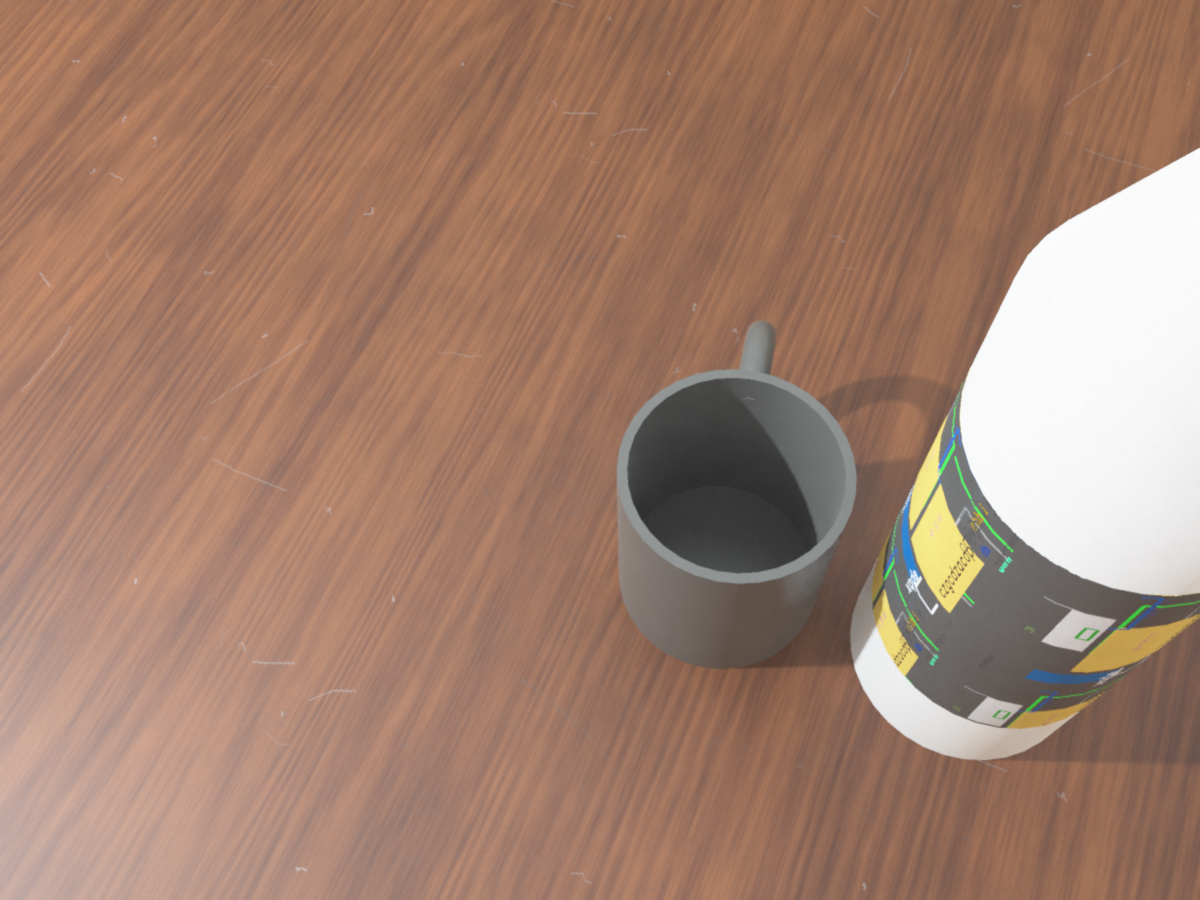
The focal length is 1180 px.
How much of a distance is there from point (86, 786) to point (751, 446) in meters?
0.243

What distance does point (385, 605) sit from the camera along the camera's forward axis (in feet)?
1.344

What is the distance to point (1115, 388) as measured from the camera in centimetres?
21.2

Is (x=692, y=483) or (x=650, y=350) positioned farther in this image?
(x=650, y=350)

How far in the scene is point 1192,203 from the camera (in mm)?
197

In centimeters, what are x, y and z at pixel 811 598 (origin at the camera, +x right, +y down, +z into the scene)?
(6.6, 4.6, 37.0)

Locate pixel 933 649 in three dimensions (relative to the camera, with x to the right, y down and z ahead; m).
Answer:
(0.092, 0.055, 0.325)

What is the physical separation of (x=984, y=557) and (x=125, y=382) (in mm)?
329

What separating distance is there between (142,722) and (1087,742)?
1.015ft

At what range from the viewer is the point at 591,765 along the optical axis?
1.256 ft

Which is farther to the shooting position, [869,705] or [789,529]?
[789,529]

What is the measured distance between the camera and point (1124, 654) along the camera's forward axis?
0.285 meters

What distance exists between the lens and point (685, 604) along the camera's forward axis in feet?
1.151

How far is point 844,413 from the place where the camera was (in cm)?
44.1

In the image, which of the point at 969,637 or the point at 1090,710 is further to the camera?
the point at 1090,710

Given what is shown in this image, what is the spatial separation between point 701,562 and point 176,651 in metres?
0.182

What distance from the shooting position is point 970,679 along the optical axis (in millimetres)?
322
